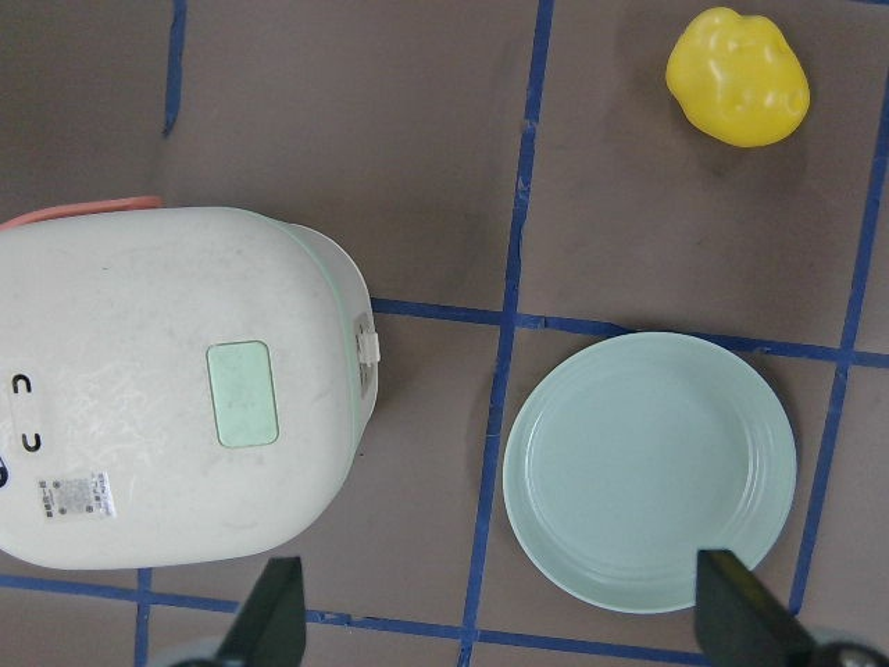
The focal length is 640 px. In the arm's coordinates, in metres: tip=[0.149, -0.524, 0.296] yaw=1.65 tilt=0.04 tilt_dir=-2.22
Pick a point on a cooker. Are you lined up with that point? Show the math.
Cooker: pixel (167, 388)
Going straight down, the gripper lands at: (477, 385)
Error right in the picture ≈ -0.133 m
Error up in the picture ≈ 0.031 m
Picture right, in the arm's axes = (cos(yaw), sin(yaw)) = (cos(1.65), sin(1.65)) = (-0.079, 0.997)
Picture up, in the arm's axes = (-sin(yaw), cos(yaw)) = (-0.997, -0.079)
Move = error right * picture right + error up * picture up = -0.133 * (-0.079, 0.997) + 0.031 * (-0.997, -0.079) = (-0.020, -0.135) m
New position = tip + move = (0.149, -0.524) + (-0.020, -0.135) = (0.129, -0.659) m
Length of the move = sqrt((-0.020)^2 + (-0.135)^2) = 0.136 m
Lined up (within 0.02 m)? 0.136 >= 0.02, so no
